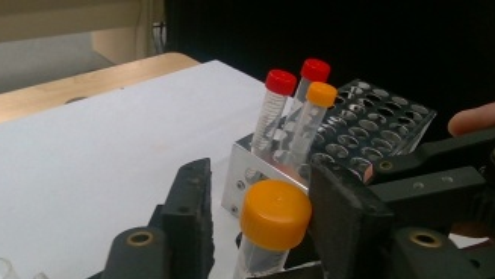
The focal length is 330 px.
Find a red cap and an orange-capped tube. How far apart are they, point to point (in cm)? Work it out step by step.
Red cap: pixel (282, 79), depth ~ 23.4 cm
Orange-capped tube: pixel (277, 206), depth ~ 10.0 cm
Gap in the image plane ~ 8.4 cm
Depth gap = 23.4 - 10.0 = 13.4 cm
Straight-line distance = sqrt(gap in the image plane**2 + depth gap**2) = sqrt(8.4**2 + 13.4**2) = 15.8 cm
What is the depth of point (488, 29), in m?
0.721
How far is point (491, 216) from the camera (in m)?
0.119
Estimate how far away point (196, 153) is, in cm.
37.1
